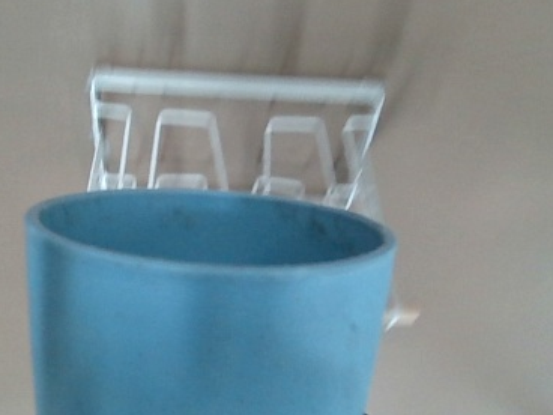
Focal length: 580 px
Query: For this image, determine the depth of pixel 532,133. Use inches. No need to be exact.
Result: 21 in
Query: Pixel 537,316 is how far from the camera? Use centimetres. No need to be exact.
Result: 74 cm
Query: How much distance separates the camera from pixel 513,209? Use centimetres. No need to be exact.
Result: 59 cm
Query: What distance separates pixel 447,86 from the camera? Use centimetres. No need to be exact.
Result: 48 cm
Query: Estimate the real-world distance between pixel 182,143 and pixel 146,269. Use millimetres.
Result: 416 mm
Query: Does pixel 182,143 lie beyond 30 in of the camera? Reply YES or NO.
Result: NO
